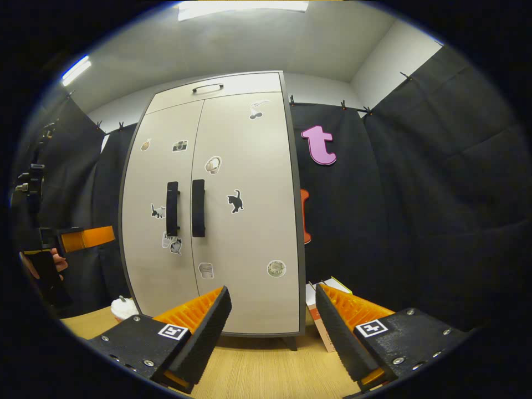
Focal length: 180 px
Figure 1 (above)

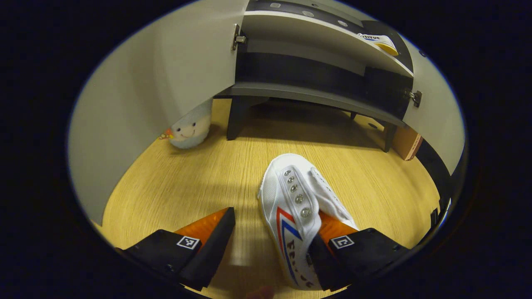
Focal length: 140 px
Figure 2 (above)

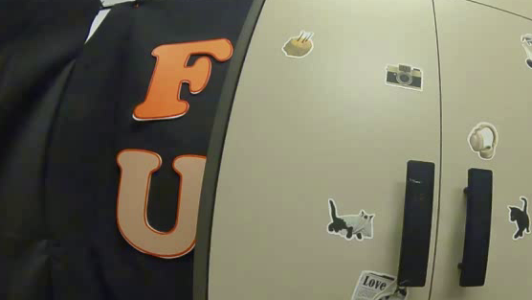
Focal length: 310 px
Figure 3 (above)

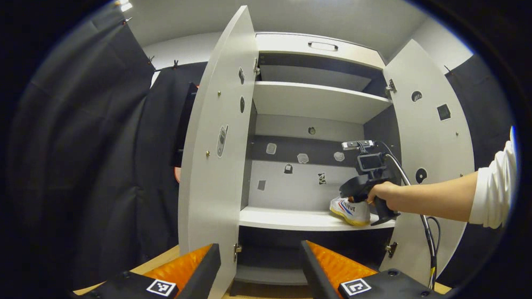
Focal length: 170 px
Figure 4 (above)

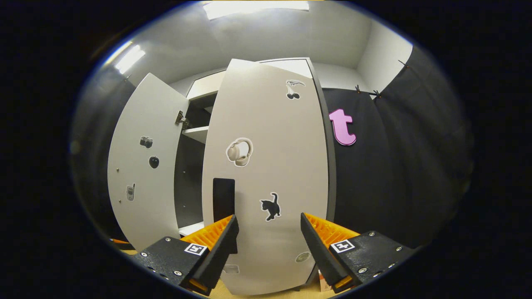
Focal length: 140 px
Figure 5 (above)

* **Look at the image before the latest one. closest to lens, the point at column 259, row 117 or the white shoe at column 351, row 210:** the white shoe at column 351, row 210
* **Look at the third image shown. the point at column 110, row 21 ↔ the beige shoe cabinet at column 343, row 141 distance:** 113.1 cm
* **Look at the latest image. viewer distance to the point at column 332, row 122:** 78.2 cm
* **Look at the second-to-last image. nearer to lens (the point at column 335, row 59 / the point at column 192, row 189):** the point at column 192, row 189
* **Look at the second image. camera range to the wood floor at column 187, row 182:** 18.2 cm
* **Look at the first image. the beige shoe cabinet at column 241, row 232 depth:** 40.5 cm
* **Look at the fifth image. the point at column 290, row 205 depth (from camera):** 24.5 cm
